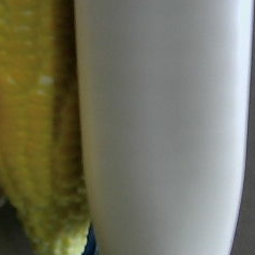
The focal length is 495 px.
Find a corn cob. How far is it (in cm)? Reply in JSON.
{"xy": [11, 38], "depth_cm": 11.2}
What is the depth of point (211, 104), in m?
0.099
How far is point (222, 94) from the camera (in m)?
0.100
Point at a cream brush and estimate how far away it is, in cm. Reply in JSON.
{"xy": [161, 91], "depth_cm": 9.8}
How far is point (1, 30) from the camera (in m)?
0.112
